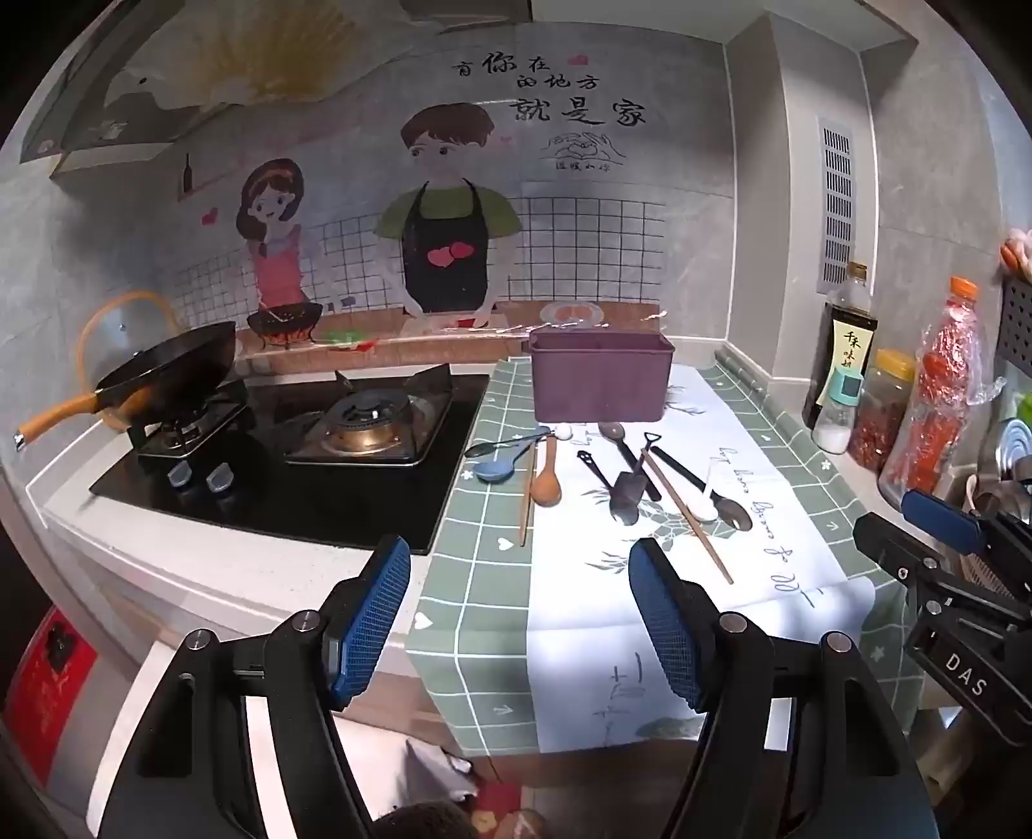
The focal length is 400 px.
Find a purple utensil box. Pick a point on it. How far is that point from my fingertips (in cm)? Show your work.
Where the fingertips would meet: pixel (517, 540), depth ~ 13.1 cm
Purple utensil box: pixel (589, 374), depth ~ 49.9 cm
Forward = object depth - fingertip depth = 49.9 - 13.1 = 36.8 cm
Right of the fingertips ~ 9.2 cm
Down from the fingertips ~ -11.4 cm
Distance = sqrt(forward**2 + right**2 + down**2) = sqrt(36.8**2 + 9.2**2 + (-11.4)**2) = 39.6 cm
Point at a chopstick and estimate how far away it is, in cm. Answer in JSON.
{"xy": [693, 523], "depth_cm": 34.7}
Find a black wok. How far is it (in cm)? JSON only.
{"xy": [206, 353], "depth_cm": 50.2}
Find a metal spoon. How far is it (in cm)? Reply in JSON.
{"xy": [614, 432], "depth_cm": 50.3}
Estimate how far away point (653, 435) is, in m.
0.501
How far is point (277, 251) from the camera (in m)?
0.664
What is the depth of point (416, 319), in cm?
73.5
